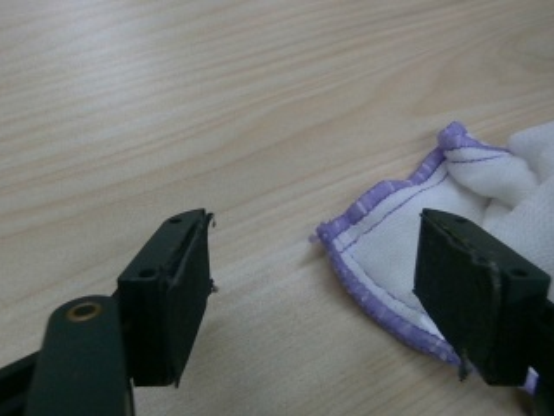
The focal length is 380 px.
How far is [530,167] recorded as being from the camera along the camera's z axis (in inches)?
5.03

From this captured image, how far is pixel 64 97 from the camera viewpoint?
0.525ft

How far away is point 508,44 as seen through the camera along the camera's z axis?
204mm

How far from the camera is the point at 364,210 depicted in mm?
129

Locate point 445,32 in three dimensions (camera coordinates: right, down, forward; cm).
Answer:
(9.4, -9.8, 20.5)

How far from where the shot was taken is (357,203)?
0.428ft

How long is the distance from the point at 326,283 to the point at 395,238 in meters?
0.028

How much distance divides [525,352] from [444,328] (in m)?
0.018

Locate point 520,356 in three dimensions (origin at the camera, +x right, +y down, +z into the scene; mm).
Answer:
(43, 26, 65)

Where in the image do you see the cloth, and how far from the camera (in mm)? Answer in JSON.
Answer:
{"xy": [537, 221], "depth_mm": 106}

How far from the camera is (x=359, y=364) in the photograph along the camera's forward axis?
11.5 centimetres

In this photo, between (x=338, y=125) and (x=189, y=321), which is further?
(x=338, y=125)

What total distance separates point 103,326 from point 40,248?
0.271 feet

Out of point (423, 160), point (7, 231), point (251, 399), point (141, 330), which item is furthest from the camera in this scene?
point (423, 160)

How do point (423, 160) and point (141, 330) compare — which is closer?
point (141, 330)

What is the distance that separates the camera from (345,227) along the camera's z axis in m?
0.130

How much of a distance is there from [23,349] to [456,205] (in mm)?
151

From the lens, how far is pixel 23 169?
14.1 cm
